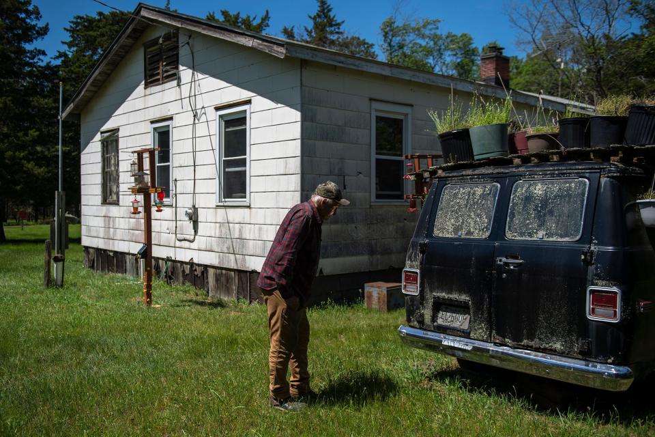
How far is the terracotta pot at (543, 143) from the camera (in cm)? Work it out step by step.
Endpoints: (527, 145), (559, 142)
Physical span ≈ 30.9 cm
Apparent span = √((559 − 527)² + (145 − 142)²) = 32 px
Focal length ≈ 570 px
Depth = focal length × physical span ÷ apparent span = 570 × 30.9 ÷ 32 = 550.4 cm
